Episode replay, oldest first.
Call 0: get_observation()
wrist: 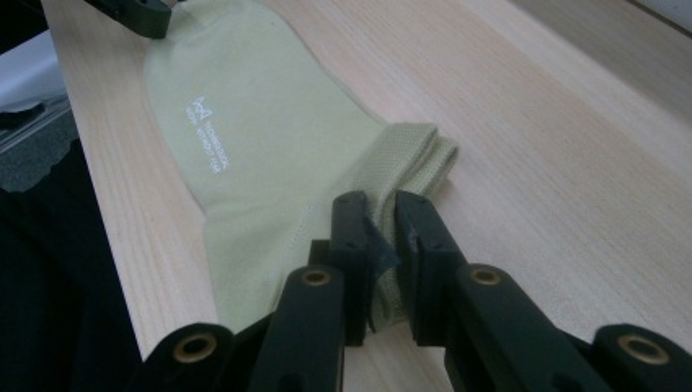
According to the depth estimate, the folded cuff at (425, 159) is 11.3cm from the camera.
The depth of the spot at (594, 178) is 12.4cm.
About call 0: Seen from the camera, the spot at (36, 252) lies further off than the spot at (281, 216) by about 11.2cm.
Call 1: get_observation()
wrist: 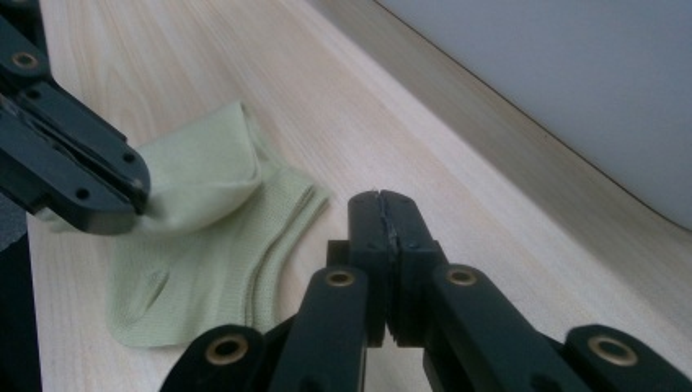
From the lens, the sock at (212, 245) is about 16.1cm away.
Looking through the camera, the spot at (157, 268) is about 16.1cm away.
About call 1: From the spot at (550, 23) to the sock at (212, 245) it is 15.8cm.
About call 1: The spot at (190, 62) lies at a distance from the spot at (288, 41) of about 6.6cm.
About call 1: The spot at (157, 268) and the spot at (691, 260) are 21.4cm apart.
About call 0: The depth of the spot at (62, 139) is 108.7cm.
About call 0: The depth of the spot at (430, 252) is 7.0cm.
